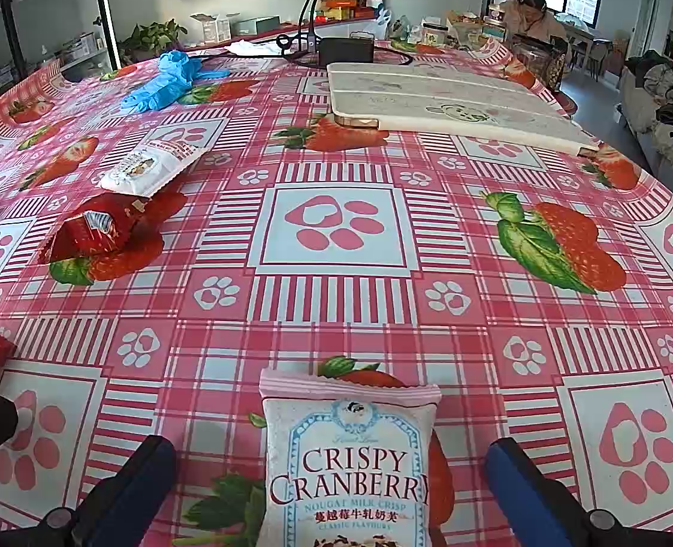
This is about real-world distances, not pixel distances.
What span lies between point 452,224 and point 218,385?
137mm

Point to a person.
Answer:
[533, 14]

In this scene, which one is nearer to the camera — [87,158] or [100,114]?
[87,158]

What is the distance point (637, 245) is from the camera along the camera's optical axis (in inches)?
7.42

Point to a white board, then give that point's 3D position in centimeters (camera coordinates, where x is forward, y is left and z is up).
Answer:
(452, 104), at (29.3, -10.1, 15.3)

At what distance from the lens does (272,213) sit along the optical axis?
18.7 cm

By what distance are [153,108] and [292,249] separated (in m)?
0.279

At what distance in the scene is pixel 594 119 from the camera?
219.4 centimetres

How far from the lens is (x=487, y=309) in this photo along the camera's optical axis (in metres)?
0.147

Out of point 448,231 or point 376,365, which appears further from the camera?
point 448,231

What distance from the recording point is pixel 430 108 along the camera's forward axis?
11.01 inches

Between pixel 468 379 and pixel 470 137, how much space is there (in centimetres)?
21.8

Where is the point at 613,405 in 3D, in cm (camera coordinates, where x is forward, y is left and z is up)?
(11.4, -11.6, -4.8)

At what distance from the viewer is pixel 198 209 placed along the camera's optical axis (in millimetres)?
193

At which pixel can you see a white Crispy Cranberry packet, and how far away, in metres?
(350, 506), 0.076 metres

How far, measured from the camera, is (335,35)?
8.733 ft

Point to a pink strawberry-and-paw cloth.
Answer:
(338,230)

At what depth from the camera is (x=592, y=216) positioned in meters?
0.206

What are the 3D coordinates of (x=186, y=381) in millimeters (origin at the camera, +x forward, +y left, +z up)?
(121, 55, -38)

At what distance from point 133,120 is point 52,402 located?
1.007ft

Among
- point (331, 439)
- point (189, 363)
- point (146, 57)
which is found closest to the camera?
point (331, 439)
